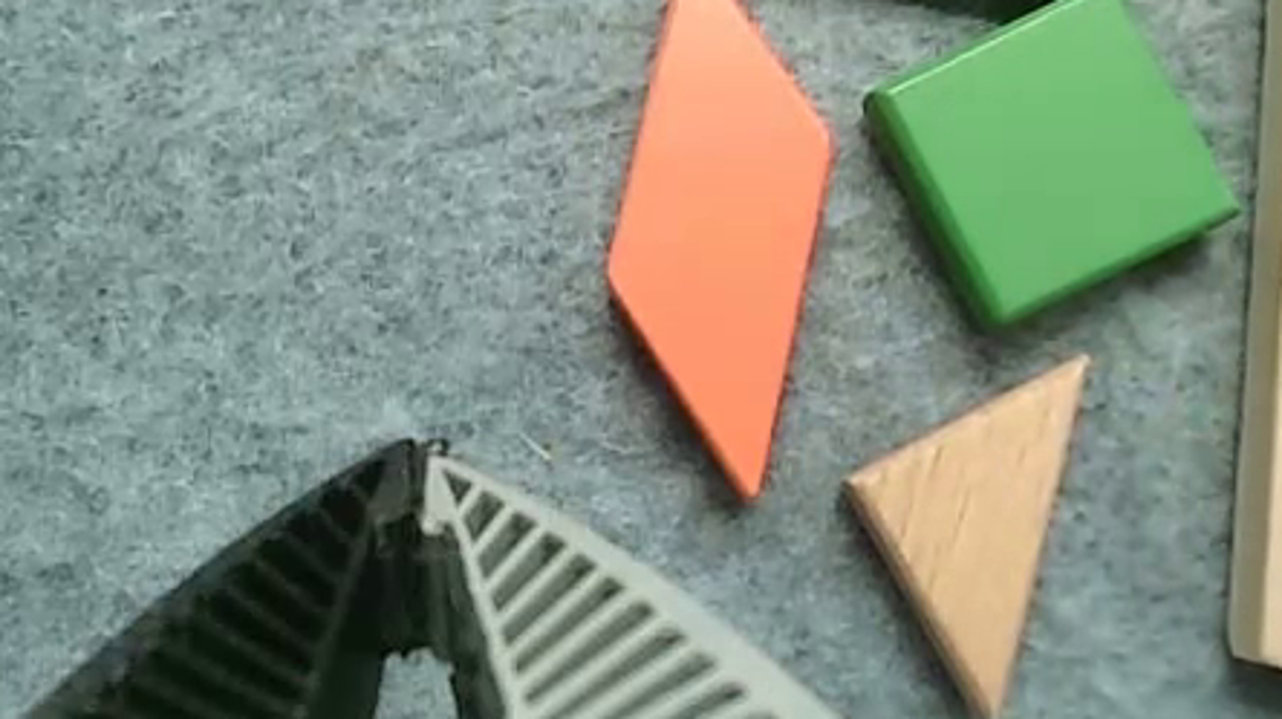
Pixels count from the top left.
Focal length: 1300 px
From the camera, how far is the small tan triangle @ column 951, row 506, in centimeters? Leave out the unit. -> 16.4
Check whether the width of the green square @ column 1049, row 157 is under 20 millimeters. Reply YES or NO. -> NO
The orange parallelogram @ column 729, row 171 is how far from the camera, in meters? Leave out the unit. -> 0.171
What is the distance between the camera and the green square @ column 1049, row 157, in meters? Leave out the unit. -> 0.169
